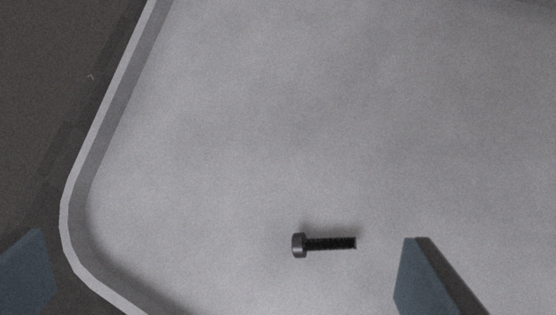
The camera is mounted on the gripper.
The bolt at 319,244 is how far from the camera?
15.6 cm
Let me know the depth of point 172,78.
20.0 cm
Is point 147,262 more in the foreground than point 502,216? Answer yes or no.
no
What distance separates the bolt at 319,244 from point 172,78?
12.4 cm
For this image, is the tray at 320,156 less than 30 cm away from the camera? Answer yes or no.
yes
